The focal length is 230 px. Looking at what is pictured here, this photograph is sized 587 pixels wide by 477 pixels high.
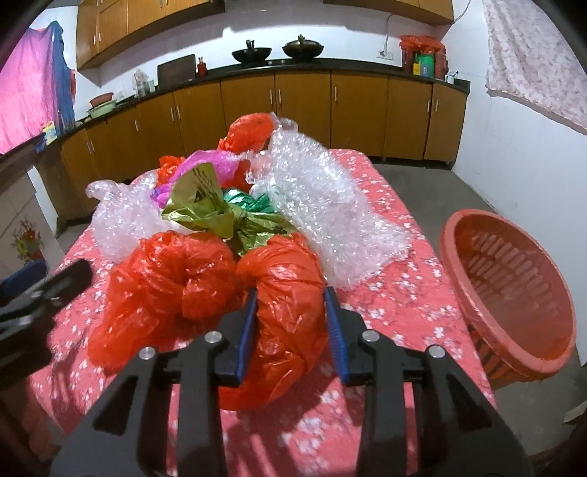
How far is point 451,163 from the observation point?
1.522 metres

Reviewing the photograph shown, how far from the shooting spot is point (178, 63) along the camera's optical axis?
4.645 ft

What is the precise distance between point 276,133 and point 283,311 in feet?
0.661

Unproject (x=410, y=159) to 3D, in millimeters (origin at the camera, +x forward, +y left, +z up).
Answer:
(1601, -984, 667)

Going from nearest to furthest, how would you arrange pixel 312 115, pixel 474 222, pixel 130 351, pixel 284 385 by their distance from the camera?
1. pixel 284 385
2. pixel 130 351
3. pixel 474 222
4. pixel 312 115

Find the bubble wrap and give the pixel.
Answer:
(323, 197)

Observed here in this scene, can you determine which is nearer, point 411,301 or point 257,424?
point 257,424

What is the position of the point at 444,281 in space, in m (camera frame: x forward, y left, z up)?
(0.174, -0.143, -0.040)

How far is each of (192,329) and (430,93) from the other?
6.176 feet

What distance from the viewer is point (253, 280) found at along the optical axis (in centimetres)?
12.1

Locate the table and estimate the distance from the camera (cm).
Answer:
(428, 299), 16.2 cm

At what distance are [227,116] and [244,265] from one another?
5.277 feet

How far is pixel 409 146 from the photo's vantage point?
147.3 centimetres

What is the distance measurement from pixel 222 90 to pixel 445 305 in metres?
1.673

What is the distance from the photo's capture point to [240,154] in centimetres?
24.3

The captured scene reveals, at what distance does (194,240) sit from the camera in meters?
0.147

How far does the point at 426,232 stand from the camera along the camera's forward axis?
3.222 ft

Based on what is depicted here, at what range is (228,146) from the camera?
0.795 ft

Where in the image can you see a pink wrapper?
(217,161)

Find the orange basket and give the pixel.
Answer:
[513,279]

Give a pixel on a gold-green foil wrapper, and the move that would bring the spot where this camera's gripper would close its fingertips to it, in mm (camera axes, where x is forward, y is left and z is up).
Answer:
(206, 212), offset (39, 69, 58)

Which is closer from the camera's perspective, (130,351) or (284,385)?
(284,385)
